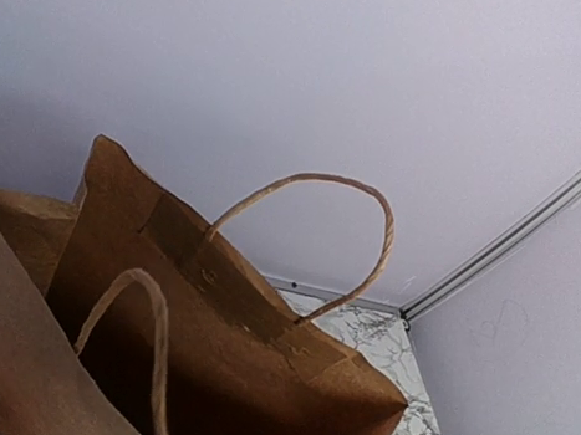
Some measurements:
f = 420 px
Seen from the camera, the spot at (513, 224) lies at a depth of 798 millimeters.
The real-world distance between the spot at (393, 272) and the spot at (290, 351) is approximately 620 millimeters.
The estimated depth of the spot at (480, 242) from the camera is 827 millimeters.
The spot at (199, 274) sits 258 millimeters from the camera.
The distance from the spot at (480, 242) to the spot at (264, 344) is 704 millimeters.
From the viewpoint of this photo, the spot at (393, 272) is 839 millimeters away.
Looking at the spot at (64, 16) and the spot at (290, 351), the one further back is the spot at (64, 16).
The distance between the lens and the spot at (264, 344) is 262 millimeters.
